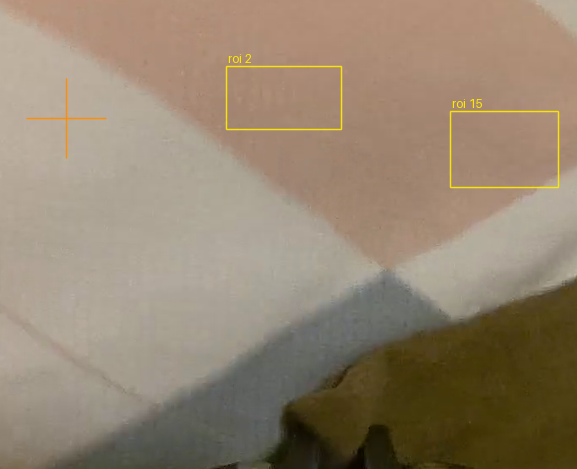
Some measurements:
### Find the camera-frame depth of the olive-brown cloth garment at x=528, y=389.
It's roughly 150 mm from the lens.

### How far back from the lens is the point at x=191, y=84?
Somewhere near 152 mm.

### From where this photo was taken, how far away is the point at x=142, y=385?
That's 134 mm.

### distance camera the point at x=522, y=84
About 192 mm.

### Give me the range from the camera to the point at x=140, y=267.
Roughly 139 mm.

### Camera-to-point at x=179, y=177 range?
Estimated at 147 mm.

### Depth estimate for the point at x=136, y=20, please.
152 mm, roughly.

